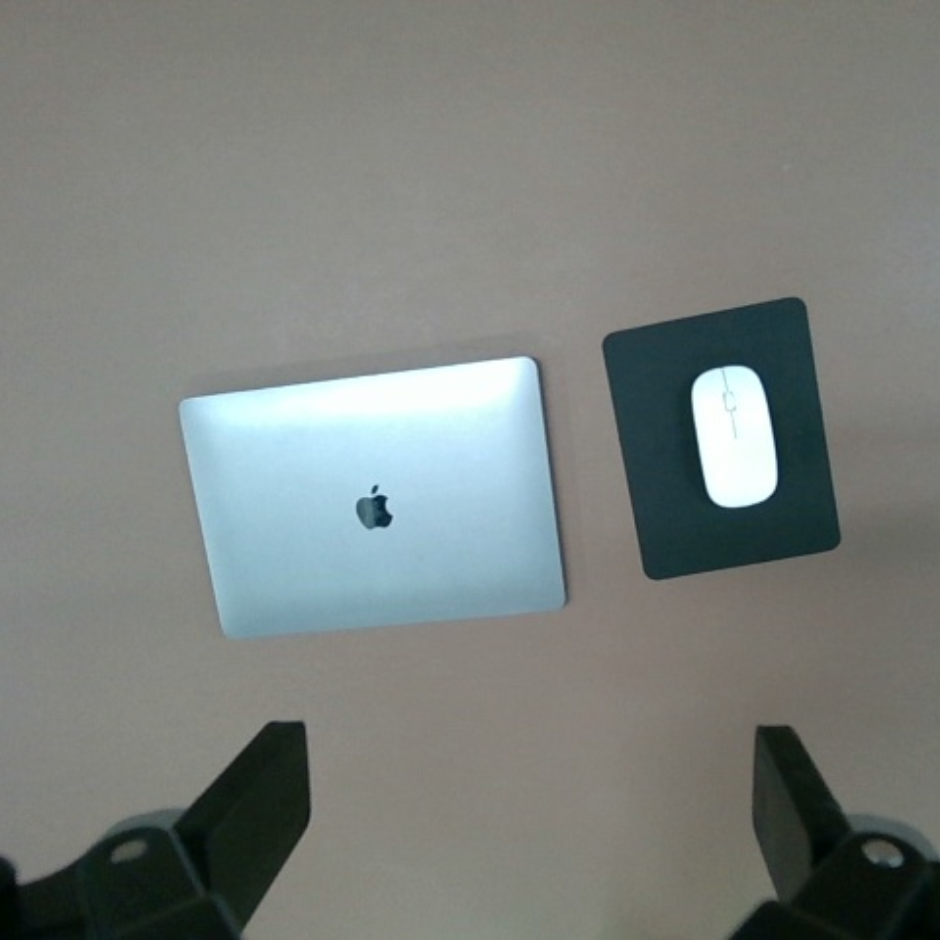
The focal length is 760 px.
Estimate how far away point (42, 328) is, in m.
0.641
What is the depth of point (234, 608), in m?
0.662
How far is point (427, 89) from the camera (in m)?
0.594
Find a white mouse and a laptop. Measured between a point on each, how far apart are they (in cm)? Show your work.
White mouse: at (725, 396), depth ≈ 59.0 cm
Laptop: at (373, 500), depth ≈ 63.7 cm
Gap in the image plane ≈ 29.8 cm
Depth gap = 63.7 - 59.0 = 4.7 cm
Total distance = √(gap in the image plane² + depth gap²) = √(29.8² + 4.7²) = 30.2 cm
